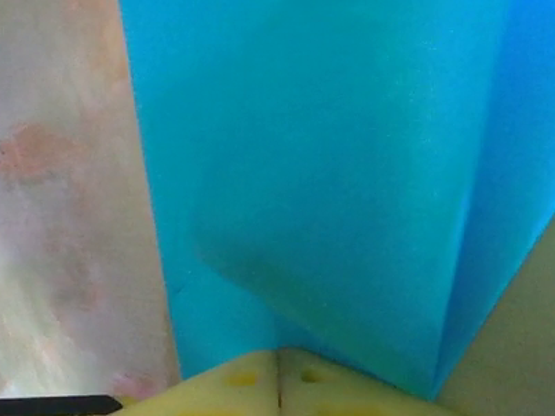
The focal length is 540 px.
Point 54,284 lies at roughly 6.7 inches from the camera.
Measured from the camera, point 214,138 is 3.4 inches away.
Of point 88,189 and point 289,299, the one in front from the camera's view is point 289,299.
